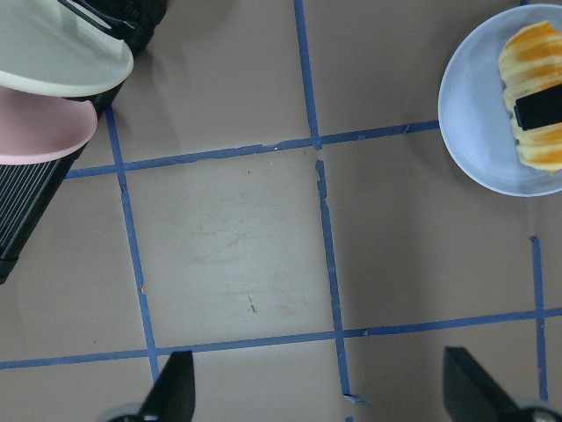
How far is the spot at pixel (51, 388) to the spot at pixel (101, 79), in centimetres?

40.9

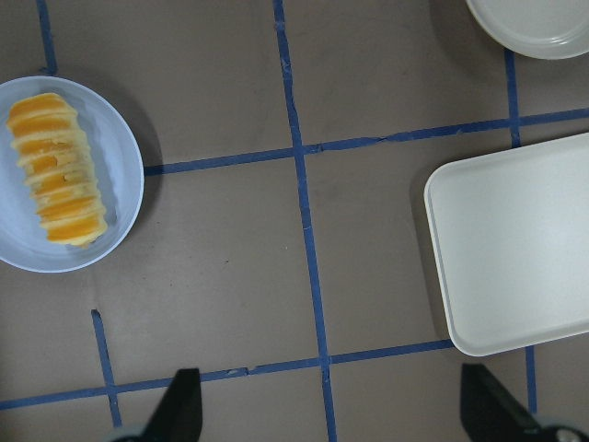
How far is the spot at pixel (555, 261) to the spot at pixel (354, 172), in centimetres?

24.6

